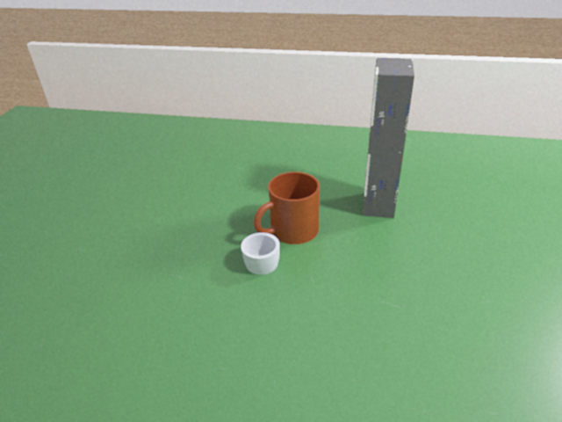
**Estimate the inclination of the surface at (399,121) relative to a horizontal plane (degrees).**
90

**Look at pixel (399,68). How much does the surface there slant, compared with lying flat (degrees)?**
0

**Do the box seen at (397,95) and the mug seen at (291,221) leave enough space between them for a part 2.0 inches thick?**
Yep.

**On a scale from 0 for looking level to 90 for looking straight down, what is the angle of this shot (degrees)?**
37

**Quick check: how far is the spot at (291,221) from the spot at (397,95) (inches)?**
9.2

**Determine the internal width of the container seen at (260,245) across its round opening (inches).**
1.8

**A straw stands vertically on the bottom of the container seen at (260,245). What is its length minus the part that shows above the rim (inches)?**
1.3

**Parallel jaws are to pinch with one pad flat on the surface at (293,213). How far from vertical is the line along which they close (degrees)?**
90

